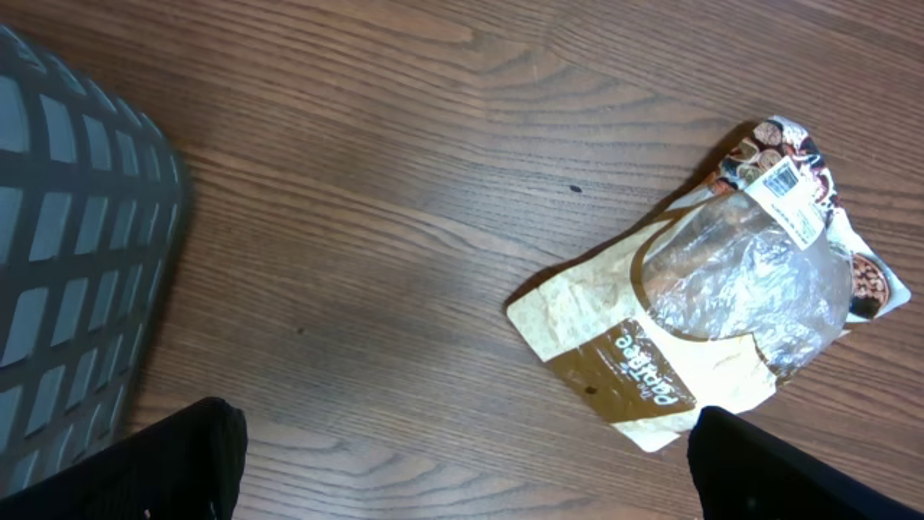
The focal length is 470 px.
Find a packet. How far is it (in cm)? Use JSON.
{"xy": [674, 327], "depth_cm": 27.9}
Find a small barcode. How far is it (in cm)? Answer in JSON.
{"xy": [781, 181], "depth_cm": 28.8}
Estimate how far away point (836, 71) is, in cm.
32.7
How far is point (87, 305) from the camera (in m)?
0.191
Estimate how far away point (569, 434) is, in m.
0.329
